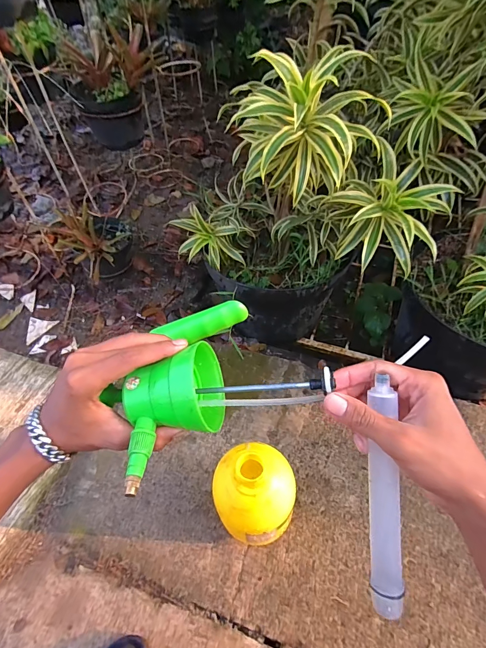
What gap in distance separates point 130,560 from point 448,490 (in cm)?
58.7

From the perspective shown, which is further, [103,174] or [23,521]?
[103,174]

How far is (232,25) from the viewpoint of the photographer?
152.0cm

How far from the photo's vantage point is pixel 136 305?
39.68 inches

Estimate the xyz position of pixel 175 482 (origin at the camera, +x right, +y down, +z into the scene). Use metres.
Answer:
(-0.134, 0.314, 0.682)

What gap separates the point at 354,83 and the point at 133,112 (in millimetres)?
442

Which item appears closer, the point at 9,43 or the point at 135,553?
the point at 135,553

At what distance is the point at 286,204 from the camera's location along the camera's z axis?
2.523ft

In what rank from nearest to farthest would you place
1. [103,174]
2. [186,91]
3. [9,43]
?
1. [9,43]
2. [103,174]
3. [186,91]

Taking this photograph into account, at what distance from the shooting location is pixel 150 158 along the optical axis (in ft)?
4.650

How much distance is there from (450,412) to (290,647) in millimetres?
511

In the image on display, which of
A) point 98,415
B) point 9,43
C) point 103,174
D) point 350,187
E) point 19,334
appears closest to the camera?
point 98,415

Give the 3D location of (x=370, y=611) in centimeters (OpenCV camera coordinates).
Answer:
(20.0, 45.4, 54.2)

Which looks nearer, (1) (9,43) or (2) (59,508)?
(2) (59,508)

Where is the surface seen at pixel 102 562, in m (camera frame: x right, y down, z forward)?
(-0.248, 0.420, 0.605)

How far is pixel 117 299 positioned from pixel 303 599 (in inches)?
32.47

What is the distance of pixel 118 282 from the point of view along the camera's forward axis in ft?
3.398

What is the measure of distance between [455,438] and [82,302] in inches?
38.33

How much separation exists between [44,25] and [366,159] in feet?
2.506

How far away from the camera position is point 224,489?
494mm

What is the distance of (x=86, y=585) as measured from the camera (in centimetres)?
58.3

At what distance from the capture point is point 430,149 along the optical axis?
601 mm

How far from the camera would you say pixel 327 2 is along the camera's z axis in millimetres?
530
